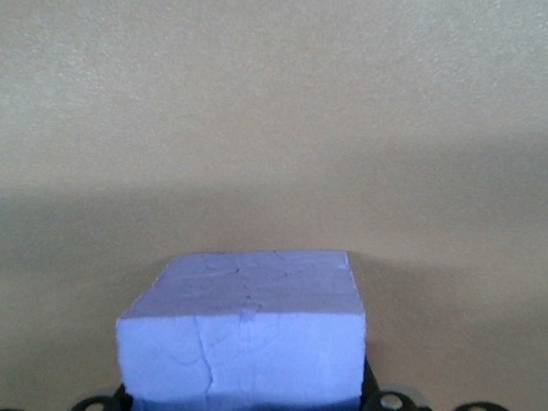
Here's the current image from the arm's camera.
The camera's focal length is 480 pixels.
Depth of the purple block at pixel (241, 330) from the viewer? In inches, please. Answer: Depth: 5 in.
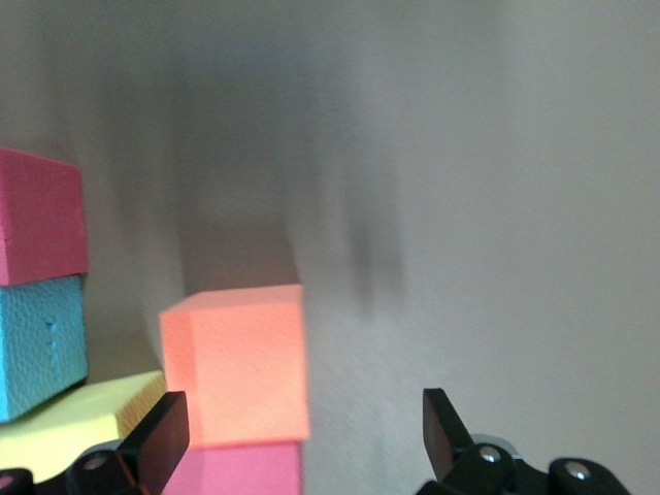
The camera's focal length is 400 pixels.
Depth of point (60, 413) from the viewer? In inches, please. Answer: Depth: 7 in.
